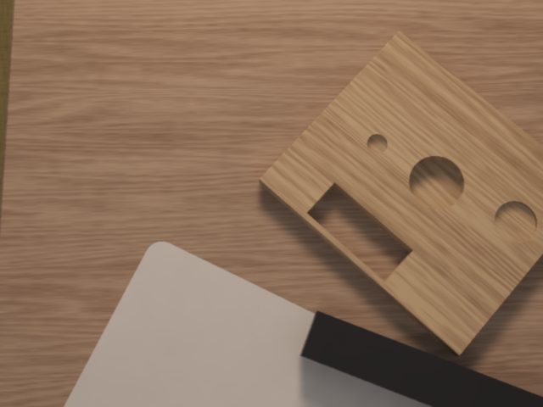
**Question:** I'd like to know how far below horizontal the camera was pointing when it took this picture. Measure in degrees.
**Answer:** roughly 77 deg

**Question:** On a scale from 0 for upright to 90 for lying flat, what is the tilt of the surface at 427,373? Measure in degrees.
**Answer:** roughly 90 deg

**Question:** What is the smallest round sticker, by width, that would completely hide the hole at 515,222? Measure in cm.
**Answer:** roughly 3 centimeters

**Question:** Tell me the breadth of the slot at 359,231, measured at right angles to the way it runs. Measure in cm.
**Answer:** roughly 3 centimeters

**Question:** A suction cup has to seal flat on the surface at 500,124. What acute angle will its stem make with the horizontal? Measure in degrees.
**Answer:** roughly 90 deg

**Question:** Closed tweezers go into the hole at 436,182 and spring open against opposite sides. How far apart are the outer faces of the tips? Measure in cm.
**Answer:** roughly 4 centimeters

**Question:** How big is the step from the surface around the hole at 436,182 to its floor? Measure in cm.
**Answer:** roughly 1 centimeter

